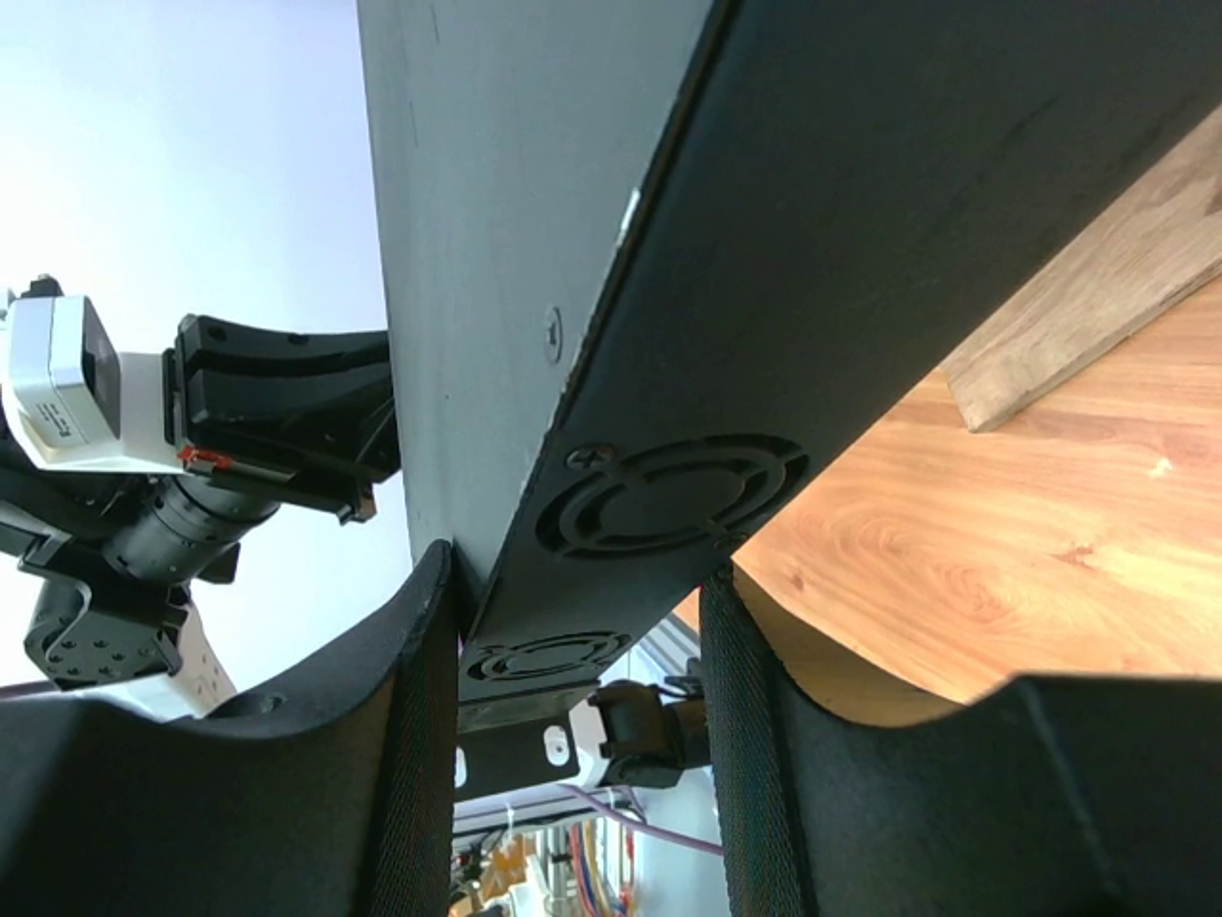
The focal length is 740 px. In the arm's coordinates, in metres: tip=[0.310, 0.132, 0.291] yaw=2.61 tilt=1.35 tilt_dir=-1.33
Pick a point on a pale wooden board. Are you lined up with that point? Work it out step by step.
Pale wooden board: pixel (1152, 247)
Going straight down, the gripper lands: right of the image
Offset right in the image ~ -0.087 m
Offset up in the image ~ 0.093 m
Image right, in the arm's axes = (cos(yaw), sin(yaw)) = (cos(2.61), sin(2.61)) = (-0.862, 0.507)
Image up, in the arm's axes = (-sin(yaw), cos(yaw)) = (-0.507, -0.862)
Move = offset right * image right + offset up * image up = -0.087 * (-0.862, 0.507) + 0.093 * (-0.507, -0.862) = (0.028, -0.124) m
New position = tip + move = (0.310, 0.132) + (0.028, -0.124) = (0.338, 0.008) m
Distance to move = sqrt(0.028**2 + (-0.124)**2) = 0.127 m
Lined up (within 0.02 m)? 0.127 >= 0.02, so no
